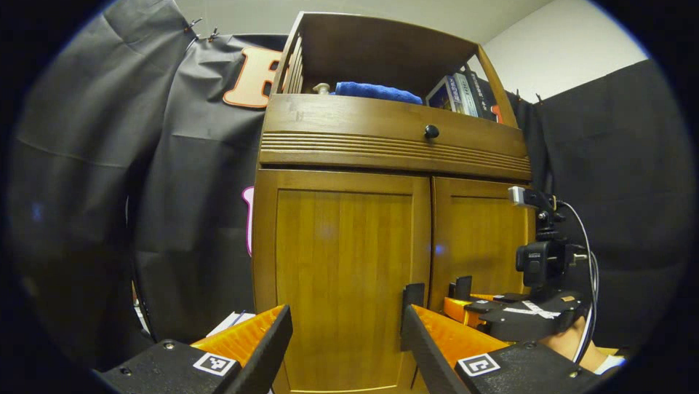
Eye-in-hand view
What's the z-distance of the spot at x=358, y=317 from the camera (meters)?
0.304 m
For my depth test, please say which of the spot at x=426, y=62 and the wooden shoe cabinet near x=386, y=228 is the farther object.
the spot at x=426, y=62
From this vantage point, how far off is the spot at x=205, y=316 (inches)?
20.1 in
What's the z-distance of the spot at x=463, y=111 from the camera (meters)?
0.556 m
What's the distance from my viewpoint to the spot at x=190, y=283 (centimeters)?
49.1 cm
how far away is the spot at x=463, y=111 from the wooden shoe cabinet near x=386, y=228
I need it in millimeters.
475 mm
